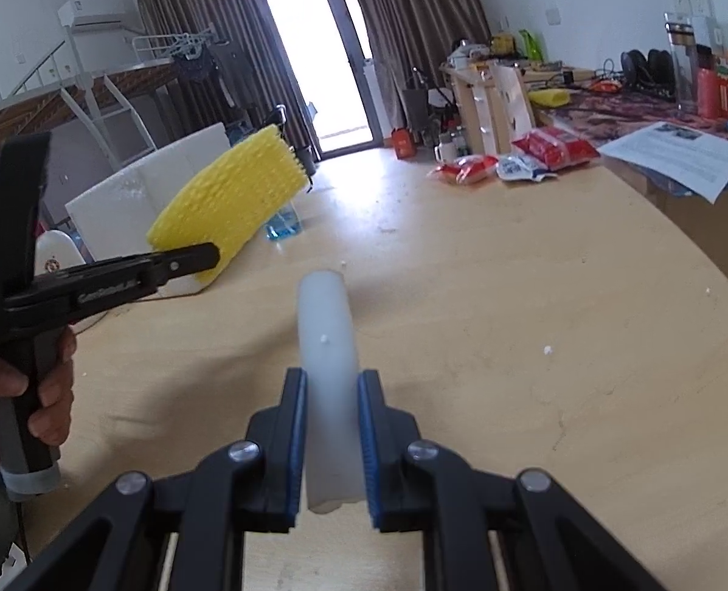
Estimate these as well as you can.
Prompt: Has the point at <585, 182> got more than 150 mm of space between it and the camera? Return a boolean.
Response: True

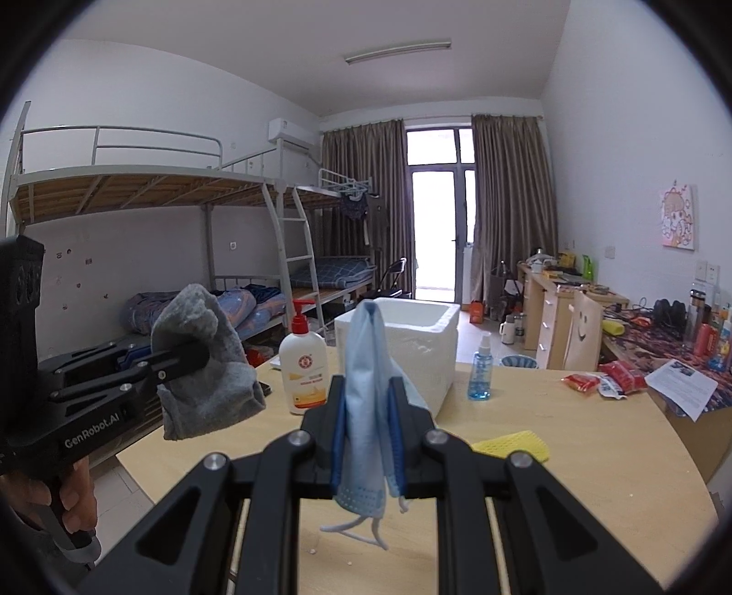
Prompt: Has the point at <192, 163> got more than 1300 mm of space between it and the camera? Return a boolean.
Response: True

